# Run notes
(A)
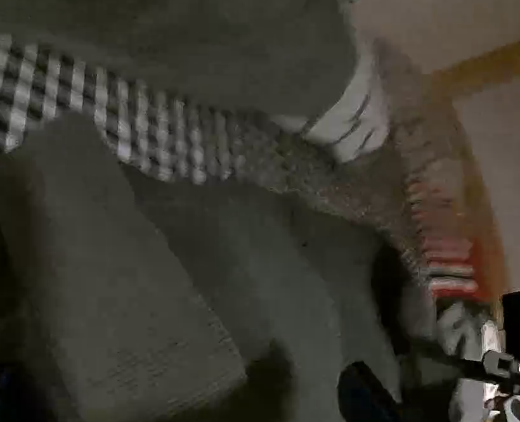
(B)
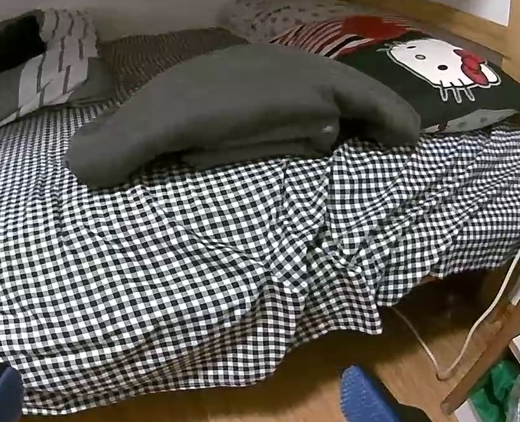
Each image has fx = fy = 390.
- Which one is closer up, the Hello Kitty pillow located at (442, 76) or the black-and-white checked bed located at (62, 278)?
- The black-and-white checked bed.
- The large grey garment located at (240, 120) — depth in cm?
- 53.5 cm.
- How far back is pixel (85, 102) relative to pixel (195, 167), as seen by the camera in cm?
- 28.1 cm.
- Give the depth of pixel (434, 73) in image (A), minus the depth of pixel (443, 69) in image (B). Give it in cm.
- 82.0 cm.
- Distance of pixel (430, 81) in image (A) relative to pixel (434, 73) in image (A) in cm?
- 4.5 cm.
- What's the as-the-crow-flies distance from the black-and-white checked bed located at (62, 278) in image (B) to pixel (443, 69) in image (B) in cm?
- 79.8 cm.
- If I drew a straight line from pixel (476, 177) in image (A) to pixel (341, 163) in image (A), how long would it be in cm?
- 106.3 cm.
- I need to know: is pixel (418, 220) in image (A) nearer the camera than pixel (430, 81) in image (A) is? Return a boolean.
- True
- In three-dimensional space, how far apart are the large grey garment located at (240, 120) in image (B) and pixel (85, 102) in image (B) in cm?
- 53.5 cm.
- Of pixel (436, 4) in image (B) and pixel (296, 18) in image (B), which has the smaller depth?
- Pixel (436, 4) in image (B).
